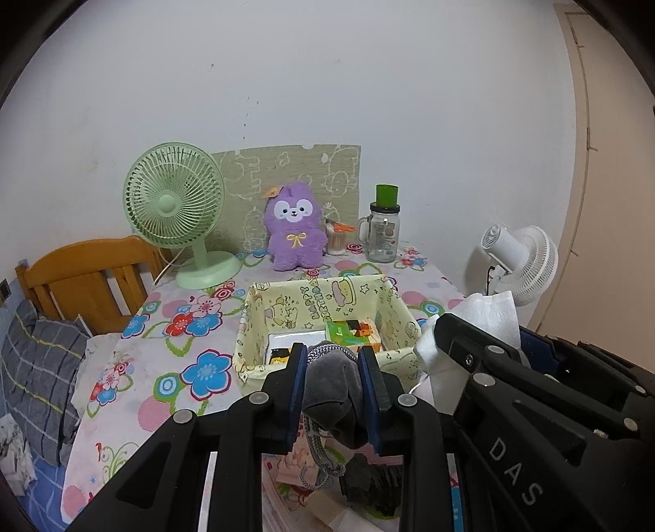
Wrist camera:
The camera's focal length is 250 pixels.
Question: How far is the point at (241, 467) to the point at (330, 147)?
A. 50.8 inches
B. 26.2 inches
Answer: B.

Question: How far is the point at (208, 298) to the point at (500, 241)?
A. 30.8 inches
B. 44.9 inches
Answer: A.

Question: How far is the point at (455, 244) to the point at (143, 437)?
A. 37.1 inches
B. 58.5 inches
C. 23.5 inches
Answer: A.

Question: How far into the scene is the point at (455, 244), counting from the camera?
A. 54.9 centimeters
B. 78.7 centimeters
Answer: B.

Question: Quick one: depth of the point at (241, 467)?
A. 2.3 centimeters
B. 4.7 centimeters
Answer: B.

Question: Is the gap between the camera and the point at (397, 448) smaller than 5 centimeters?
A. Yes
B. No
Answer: B.

